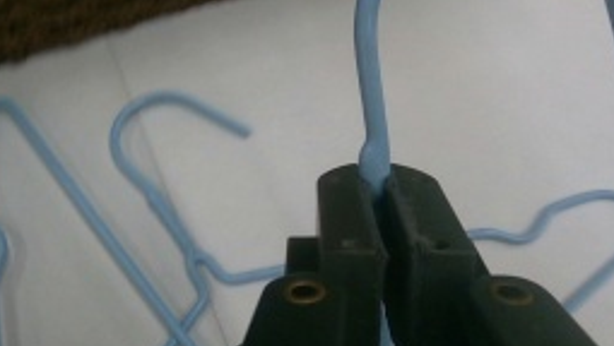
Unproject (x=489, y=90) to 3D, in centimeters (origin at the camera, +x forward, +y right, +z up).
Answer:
(28.3, 10.0, 4.5)

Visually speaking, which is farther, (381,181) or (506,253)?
(506,253)

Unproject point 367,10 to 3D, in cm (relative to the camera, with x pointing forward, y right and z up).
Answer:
(10.9, 1.3, 3.4)

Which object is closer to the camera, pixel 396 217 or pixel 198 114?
pixel 396 217

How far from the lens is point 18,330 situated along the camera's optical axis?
216mm

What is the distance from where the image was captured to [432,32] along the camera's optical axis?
0.29m

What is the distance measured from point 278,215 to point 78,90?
0.12m

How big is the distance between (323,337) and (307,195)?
0.19 metres

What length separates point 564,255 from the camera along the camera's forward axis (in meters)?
0.25

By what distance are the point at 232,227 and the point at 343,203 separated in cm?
15.3

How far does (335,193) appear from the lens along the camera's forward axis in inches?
3.87

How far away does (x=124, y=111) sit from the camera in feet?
0.83

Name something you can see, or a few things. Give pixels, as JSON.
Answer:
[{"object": "blue hanger", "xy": [374, 54]}]

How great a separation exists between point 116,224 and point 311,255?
17.1cm

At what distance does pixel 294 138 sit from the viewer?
261 millimetres

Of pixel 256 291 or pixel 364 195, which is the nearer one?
pixel 364 195

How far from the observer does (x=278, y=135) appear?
0.26 m

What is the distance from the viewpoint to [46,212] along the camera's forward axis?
0.24 m
